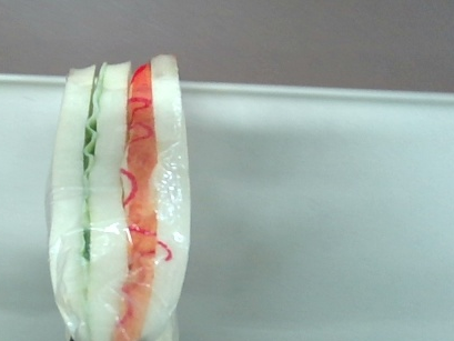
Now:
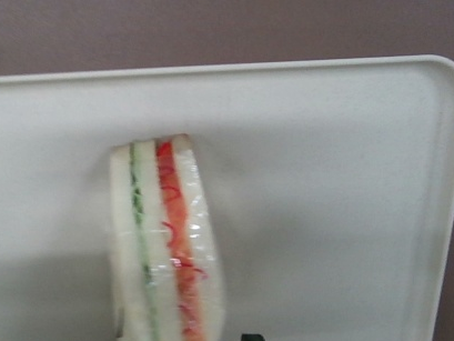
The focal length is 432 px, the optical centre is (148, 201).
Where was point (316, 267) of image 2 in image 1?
[393, 297]
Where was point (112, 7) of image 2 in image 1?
[228, 19]
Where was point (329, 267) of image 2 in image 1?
[406, 298]
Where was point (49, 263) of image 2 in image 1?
hidden
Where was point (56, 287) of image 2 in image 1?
hidden
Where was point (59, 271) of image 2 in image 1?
hidden
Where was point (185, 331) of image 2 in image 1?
moved
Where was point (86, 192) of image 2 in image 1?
hidden
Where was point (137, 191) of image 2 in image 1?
moved
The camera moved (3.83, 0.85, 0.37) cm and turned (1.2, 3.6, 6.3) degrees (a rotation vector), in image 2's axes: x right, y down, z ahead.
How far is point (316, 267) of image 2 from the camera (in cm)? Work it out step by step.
Same point in image 1: (393, 297)
Lens distortion: small
With the camera's turn undone = (393, 297) rotated by (-1.2, -3.6, -6.3) degrees = (368, 278)
Shift in x = 368 − 316 = 52 px
Pixels from centre = 368 − 148 = 220 px
Depth = (focal length × move right − pixels from centre × move ahead) / shift = (432 × 3.83 − 220 × 0.37) / 52 = (1654.56 − 81.4) / 52 = 1573.16 / 52 = 30.3 cm
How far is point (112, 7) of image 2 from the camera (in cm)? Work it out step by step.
Same point in image 1: (228, 19)
Lens distortion: small
With the camera's turn undone = (228, 19) rotated by (-1.2, -3.6, -6.3) degrees = (180, 25)
Shift in x = 180 − 112 = 68 px
Pixels from centre = 180 − 148 = 32 px
Depth = (focal length × move right − pixels from centre × move ahead) / shift = (432 × 3.83 − 32 × 0.37) / 68 = (1654.56 − 11.84) / 68 = 1642.72 / 68 = 24.2 cm
